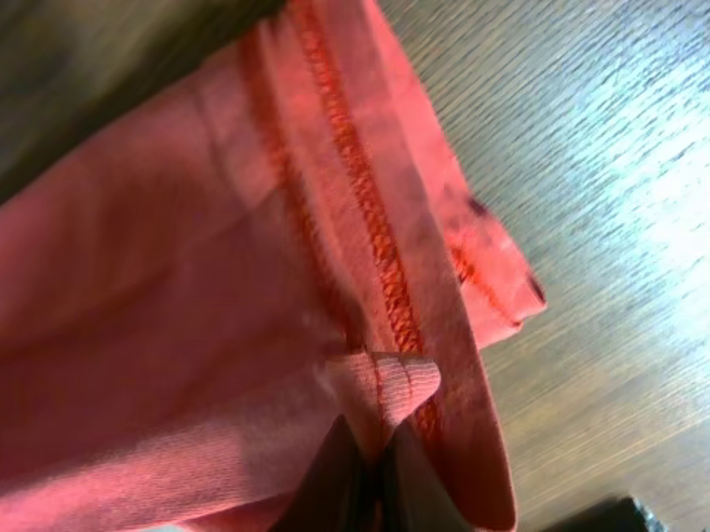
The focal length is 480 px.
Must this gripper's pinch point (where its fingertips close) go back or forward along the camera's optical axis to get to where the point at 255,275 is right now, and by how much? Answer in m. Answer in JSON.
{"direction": "forward", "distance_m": 0.059}

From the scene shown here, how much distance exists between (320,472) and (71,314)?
14.2 cm

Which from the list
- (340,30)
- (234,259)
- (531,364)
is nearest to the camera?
(340,30)

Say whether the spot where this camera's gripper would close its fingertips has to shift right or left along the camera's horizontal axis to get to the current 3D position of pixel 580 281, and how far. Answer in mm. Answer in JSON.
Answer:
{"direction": "right", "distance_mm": 84}

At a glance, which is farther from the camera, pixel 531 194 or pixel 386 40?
pixel 531 194

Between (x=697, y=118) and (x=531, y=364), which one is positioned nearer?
(x=697, y=118)

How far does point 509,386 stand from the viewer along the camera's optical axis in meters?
0.21

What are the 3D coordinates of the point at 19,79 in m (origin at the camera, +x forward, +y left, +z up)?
(0.143, 0.099, 0.055)

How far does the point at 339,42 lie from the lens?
13.1 cm

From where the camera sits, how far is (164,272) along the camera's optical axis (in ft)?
0.53

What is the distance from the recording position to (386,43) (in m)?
0.13

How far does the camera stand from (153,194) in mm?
155

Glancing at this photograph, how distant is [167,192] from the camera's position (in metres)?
0.15

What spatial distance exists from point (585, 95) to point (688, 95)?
0.03m

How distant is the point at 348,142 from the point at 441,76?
1.42 inches

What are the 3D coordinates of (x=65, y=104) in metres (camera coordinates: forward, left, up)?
(0.146, 0.087, 0.049)

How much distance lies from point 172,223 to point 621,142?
0.489ft

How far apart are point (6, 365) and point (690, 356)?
0.28m

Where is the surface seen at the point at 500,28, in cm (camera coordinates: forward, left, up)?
(13.6, -4.2, 6.8)

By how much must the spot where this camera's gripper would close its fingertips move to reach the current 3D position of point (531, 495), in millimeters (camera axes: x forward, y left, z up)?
(156, -91, -87)

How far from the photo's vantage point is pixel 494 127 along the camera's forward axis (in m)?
0.15

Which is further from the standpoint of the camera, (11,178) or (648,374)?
(648,374)

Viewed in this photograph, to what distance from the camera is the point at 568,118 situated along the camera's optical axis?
0.15 meters

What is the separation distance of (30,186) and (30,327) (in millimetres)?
53

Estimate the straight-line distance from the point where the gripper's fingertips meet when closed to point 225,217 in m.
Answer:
0.09

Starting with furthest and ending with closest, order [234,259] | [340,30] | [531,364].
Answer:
[531,364] → [234,259] → [340,30]

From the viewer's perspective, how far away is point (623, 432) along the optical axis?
22.6cm
